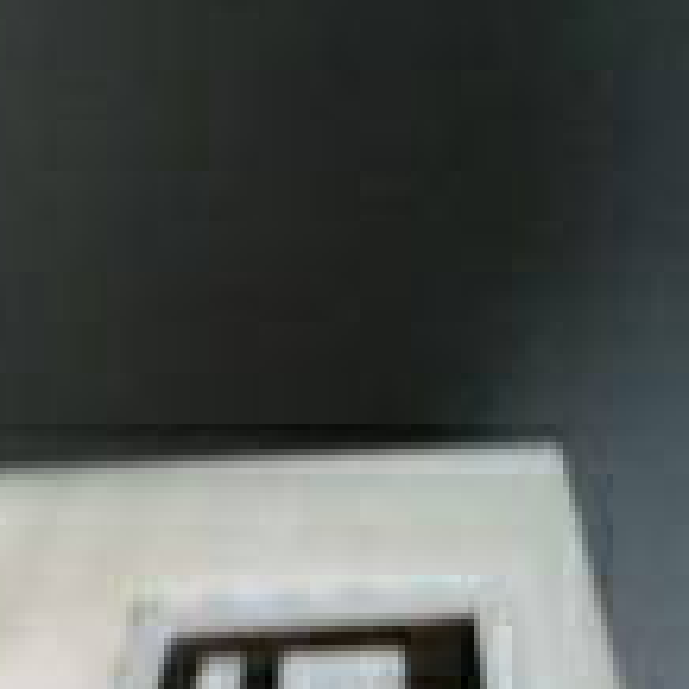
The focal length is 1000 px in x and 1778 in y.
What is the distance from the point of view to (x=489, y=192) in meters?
0.10

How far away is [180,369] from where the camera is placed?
10.7 cm

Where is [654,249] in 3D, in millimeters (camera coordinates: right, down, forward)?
(31, -5, 99)

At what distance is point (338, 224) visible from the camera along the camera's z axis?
0.10 m

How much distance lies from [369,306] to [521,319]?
0.052 feet

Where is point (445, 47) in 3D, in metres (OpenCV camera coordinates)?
(0.010, -0.016, 0.099)

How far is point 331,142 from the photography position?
102 millimetres

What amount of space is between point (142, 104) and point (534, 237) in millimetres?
40

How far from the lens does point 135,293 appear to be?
4.19 inches

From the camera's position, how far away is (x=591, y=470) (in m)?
0.10

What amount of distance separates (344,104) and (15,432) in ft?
0.14

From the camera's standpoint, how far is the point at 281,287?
0.10m

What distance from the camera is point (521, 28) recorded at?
0.321 feet

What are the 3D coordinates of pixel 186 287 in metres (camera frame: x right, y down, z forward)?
(-0.016, -0.003, 0.106)

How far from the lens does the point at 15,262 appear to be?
0.11 metres

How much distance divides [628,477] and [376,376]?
0.090 ft

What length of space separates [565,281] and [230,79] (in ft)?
0.12

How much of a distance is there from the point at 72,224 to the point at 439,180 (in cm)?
3.8
